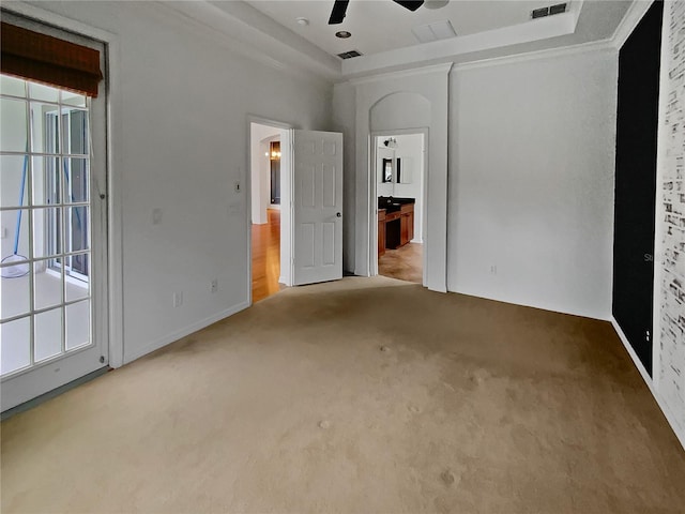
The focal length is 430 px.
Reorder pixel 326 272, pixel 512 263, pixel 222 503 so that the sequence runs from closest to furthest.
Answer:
pixel 222 503, pixel 512 263, pixel 326 272

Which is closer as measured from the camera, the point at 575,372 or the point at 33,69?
the point at 33,69

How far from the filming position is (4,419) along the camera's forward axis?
250cm

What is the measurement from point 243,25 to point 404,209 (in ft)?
18.7

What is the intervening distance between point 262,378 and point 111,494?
1.24 m

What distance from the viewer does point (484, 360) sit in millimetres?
3396

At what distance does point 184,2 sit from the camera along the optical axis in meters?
3.33

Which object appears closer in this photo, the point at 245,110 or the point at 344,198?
the point at 245,110

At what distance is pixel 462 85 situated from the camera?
5133 mm

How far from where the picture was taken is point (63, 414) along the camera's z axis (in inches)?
100

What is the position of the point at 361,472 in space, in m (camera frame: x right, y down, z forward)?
(0.09, 1.03, 2.07)

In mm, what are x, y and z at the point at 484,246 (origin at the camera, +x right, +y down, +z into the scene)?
(1693, -121, 5188)

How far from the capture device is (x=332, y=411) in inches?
103

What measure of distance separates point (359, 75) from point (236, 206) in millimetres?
2547

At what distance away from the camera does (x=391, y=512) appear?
182cm

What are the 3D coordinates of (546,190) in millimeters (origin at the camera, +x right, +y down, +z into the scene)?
(2205, -723, 4699)

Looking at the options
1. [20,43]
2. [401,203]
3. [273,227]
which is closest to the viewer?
[20,43]

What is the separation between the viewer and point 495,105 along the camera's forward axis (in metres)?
4.93

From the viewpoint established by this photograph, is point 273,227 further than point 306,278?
Yes

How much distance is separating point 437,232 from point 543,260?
126 centimetres

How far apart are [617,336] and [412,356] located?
1.99m

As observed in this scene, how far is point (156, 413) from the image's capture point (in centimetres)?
257

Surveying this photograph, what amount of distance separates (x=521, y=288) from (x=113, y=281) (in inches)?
163
